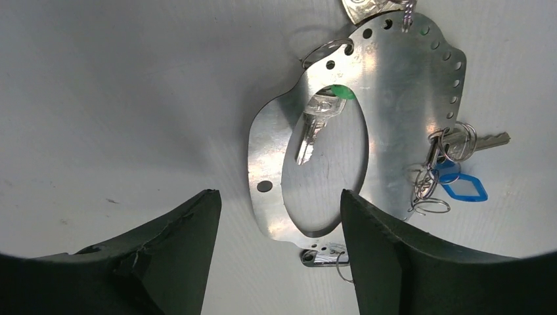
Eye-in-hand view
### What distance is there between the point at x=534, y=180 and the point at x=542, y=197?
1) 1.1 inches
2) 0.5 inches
1) 1.1 inches

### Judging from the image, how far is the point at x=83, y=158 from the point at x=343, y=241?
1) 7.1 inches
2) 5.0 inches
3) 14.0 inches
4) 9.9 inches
1) 7.1 inches

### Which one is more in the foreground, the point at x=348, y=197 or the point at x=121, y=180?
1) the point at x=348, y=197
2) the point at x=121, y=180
1) the point at x=348, y=197

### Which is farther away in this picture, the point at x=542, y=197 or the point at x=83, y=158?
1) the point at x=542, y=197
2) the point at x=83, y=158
1) the point at x=542, y=197

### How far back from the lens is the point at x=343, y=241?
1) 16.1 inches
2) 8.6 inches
2) 8.6 inches

